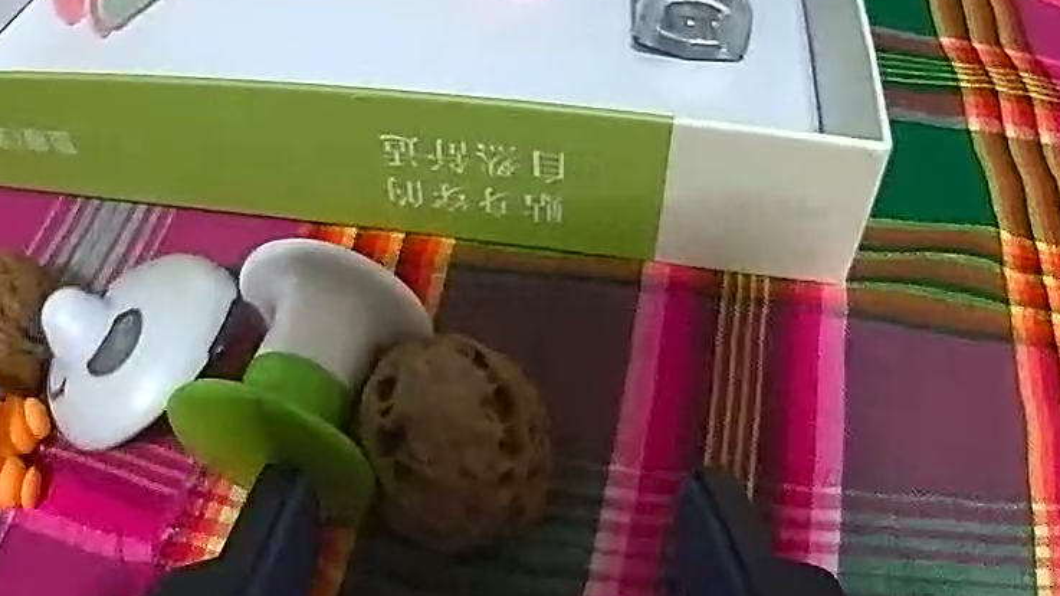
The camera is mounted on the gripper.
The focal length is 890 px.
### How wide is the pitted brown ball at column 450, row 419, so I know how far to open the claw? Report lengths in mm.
Roughly 25 millimetres.

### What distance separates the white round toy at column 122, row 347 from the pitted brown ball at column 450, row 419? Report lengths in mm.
Estimated: 54 millimetres.

